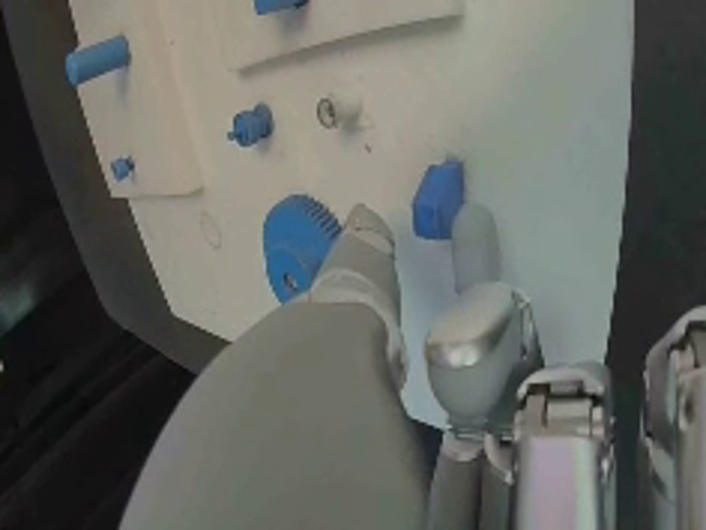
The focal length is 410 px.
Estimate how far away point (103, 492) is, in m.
0.627
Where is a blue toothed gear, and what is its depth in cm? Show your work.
Location: (297, 235)
Opposite edges: (271, 286), (315, 201)
Span in pixels = √((315 − 271)² + (286 − 201)²) = 96 px
Actual span ≈ 4.7 cm
Distance = focal length × actual span / span in pixels = 410 × 4.7 / 96 = 20.1 cm
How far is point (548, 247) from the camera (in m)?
0.140
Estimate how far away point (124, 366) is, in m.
0.946
